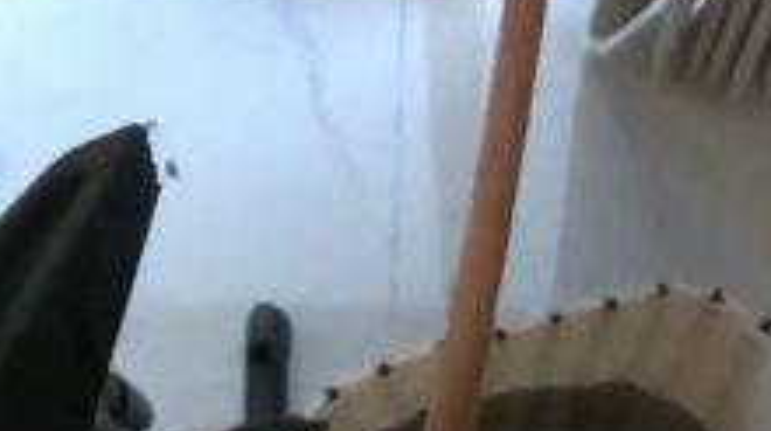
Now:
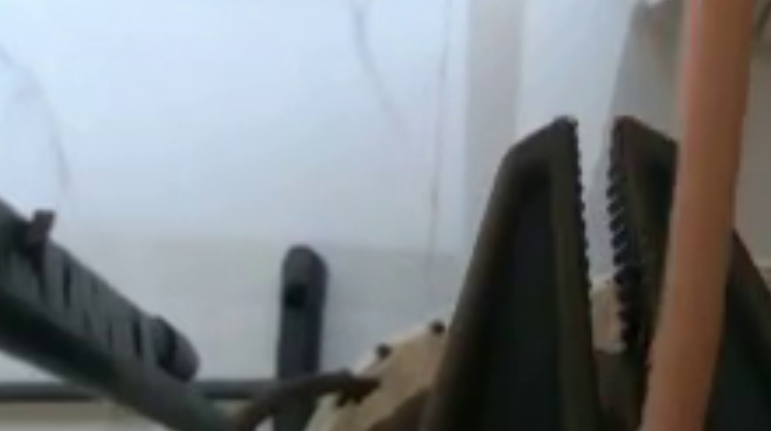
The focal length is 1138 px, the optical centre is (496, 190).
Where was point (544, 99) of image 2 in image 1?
hidden
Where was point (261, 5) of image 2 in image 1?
[218, 70]
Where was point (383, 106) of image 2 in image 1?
[341, 163]
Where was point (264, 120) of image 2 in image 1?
[225, 182]
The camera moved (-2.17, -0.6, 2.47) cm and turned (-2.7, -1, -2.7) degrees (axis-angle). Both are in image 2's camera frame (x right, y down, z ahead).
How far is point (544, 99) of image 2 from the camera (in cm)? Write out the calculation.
In image 1: hidden, so can't triangulate
Depth by eye ≈ 107.7 cm
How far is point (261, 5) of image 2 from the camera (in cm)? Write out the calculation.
In image 1: (218, 70)
Lens distortion: small
With the camera's turn undone = (218, 70) rotated by (2.7, 1, 2.7) degrees = (244, 4)
Parallax in x = 244 - 261 = -17 px
Pixels from centre = 244 - 496 = -252 px
Depth = (focal length * move right - pixels from centre * move ahead) / parallax = (1138 * (-2.17) - (-252) * 2.47) / (-17) = (-2469.46 - (-622.44)) / (-17) = -1847.02 / (-17) = 108.6 cm
